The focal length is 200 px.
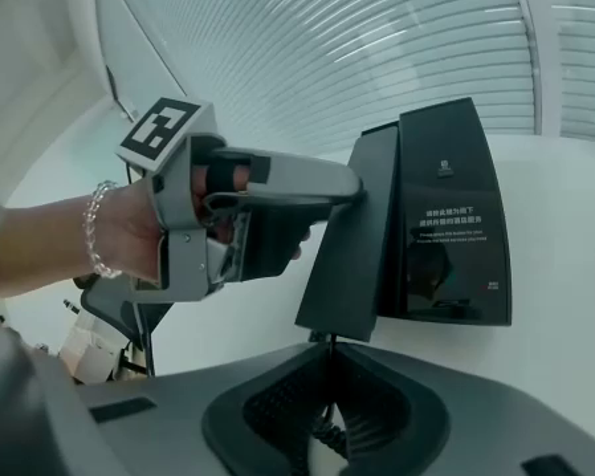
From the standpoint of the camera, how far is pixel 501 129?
0.216m

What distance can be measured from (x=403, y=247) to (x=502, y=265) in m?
0.063

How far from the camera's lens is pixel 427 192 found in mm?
121

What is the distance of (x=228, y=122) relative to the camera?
757mm

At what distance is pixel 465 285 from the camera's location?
8.5cm

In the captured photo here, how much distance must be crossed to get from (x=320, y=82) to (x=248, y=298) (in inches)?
19.37

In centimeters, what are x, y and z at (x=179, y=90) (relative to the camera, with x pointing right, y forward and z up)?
(-55.2, 75.6, 64.8)

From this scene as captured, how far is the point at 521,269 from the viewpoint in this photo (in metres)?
0.108

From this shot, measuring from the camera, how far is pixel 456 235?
0.098 m

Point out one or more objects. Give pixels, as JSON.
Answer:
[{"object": "black handset", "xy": [346, 232]}]

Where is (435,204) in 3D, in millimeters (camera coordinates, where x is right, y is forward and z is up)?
(92, 114, 24)

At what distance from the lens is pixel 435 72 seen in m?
0.238

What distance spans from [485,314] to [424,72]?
0.402 m

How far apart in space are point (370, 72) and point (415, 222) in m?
0.382

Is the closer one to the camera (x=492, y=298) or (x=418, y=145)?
(x=492, y=298)

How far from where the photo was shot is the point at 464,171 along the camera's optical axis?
106mm

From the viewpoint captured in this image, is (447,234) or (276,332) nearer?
(447,234)

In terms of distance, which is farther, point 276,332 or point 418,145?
point 276,332
